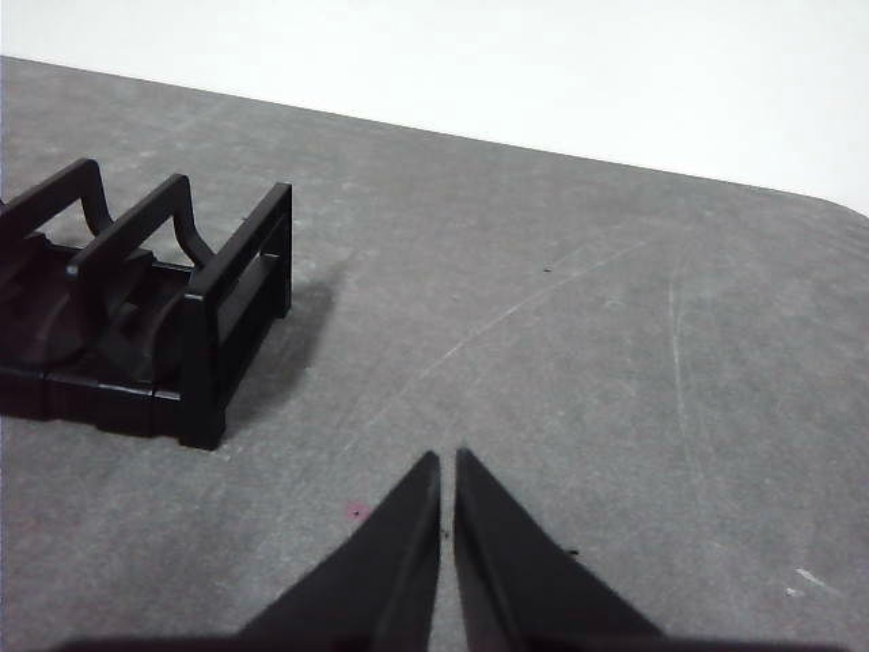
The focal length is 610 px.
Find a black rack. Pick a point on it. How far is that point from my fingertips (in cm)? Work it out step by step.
Where the fingertips would meet: pixel (450, 471), depth ~ 12.3 cm
Black rack: pixel (122, 340), depth ~ 26.1 cm
Ahead = object depth - fingertip depth = 26.1 - 12.3 = 13.8 cm
Right of the fingertips ~ -13.8 cm
Down from the fingertips ~ -2.3 cm
Total distance = sqrt(ahead**2 + right**2 + down**2) = sqrt(13.8**2 + (-13.8)**2 + (-2.3)**2) = 19.7 cm
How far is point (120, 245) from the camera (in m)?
0.261
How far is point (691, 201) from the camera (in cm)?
64.0
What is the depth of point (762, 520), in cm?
28.3
